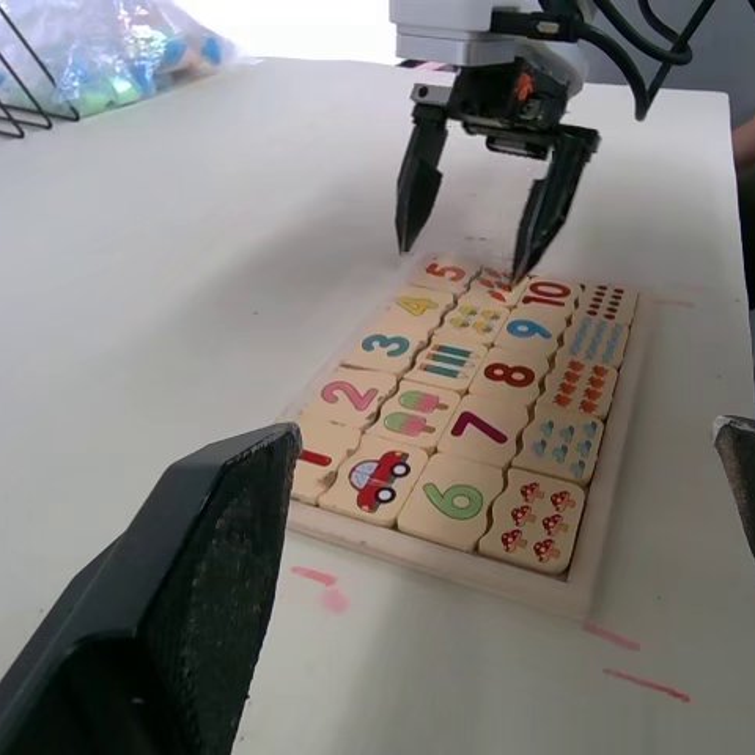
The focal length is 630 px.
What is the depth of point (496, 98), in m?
0.292
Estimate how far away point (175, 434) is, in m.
0.237
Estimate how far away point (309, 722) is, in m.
0.156
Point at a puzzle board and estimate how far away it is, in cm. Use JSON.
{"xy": [477, 408], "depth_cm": 24.8}
